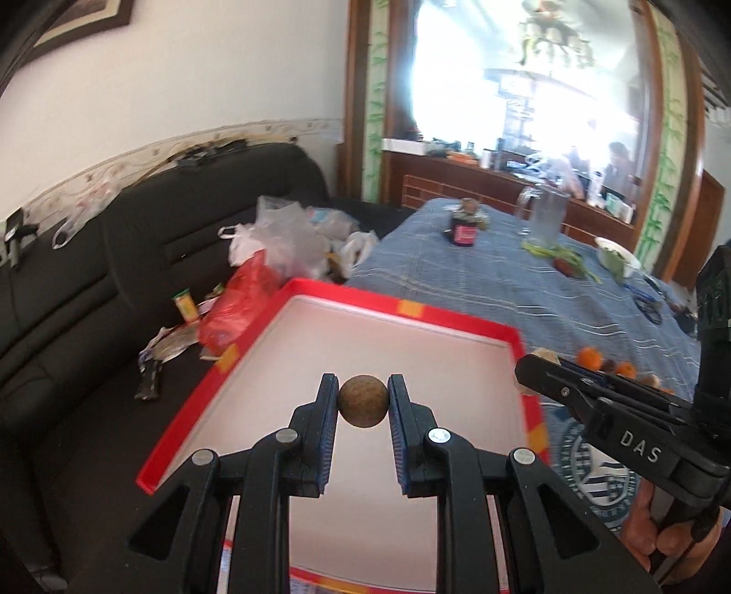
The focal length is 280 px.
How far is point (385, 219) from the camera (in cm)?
120.4
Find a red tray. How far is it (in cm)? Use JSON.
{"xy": [475, 322], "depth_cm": 28.8}
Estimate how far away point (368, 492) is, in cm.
15.8
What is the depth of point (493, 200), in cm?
102.6
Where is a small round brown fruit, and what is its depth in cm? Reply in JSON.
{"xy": [363, 405], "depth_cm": 10.7}
